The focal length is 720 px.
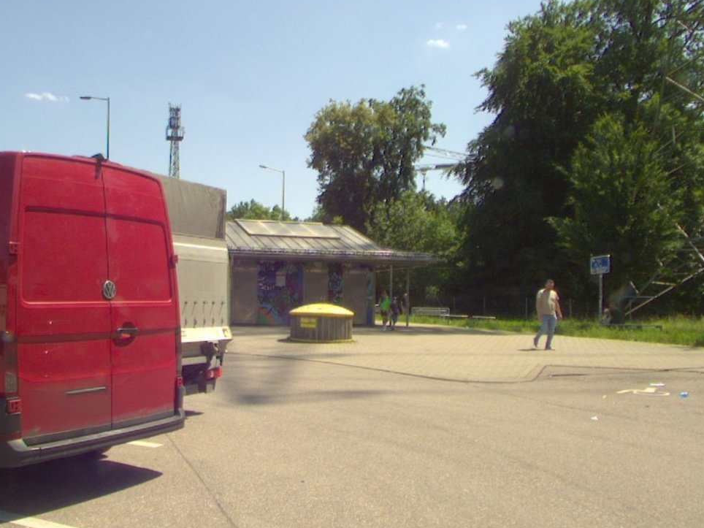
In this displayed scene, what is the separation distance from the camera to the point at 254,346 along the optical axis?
20.0 m

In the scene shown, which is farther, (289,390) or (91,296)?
(289,390)

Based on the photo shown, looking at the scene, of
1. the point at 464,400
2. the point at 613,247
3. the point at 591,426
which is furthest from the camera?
the point at 613,247

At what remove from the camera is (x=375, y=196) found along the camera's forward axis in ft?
213

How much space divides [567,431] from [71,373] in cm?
572

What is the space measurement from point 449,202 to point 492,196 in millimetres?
4918

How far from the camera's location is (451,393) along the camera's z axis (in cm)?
1184

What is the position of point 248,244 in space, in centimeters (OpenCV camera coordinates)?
(-414, -76, 2846)

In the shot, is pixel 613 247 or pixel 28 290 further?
pixel 613 247

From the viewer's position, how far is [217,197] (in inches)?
367

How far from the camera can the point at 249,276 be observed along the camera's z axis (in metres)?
29.0

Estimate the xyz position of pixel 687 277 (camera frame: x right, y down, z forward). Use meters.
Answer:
(21.85, 0.93, 52.16)

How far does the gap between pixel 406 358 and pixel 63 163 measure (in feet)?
43.4

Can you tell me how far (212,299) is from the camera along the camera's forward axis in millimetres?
9115

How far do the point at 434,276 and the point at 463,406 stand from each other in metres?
39.7

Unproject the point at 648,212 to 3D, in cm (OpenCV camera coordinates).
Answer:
(1235, -208, 3329)

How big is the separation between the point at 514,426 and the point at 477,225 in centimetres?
4577

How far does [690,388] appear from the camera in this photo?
509 inches

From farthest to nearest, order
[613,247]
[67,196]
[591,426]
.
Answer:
[613,247]
[591,426]
[67,196]

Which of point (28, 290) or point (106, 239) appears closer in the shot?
point (28, 290)

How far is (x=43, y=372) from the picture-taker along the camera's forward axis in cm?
471

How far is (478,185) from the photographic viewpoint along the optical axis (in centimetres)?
5789

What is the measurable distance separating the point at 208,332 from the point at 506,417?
393cm
